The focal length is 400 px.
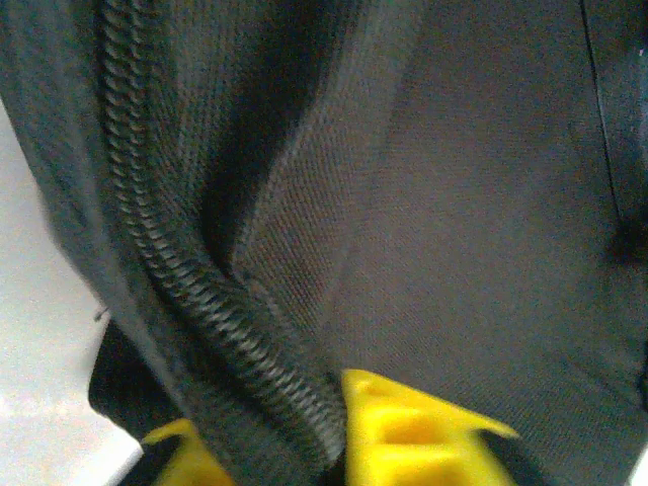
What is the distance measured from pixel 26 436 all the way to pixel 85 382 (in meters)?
0.021

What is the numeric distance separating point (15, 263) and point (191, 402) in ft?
0.270

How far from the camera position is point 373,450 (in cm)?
6.1

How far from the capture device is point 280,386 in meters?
0.068

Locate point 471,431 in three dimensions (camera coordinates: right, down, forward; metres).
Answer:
(0.024, 0.031, 0.064)

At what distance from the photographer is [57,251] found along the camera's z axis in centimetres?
11.5

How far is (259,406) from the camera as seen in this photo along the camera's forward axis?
0.237ft

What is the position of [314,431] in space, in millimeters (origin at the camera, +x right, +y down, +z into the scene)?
(-2, 31, 66)

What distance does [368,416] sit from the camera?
69 mm

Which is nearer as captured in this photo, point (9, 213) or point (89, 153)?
point (89, 153)

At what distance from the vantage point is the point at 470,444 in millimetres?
61

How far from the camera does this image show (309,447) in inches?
2.57

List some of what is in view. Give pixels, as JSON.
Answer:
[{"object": "black coiled zipper ridge", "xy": [172, 253]}]

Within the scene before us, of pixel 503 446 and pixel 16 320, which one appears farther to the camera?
pixel 16 320

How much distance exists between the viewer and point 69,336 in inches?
4.75
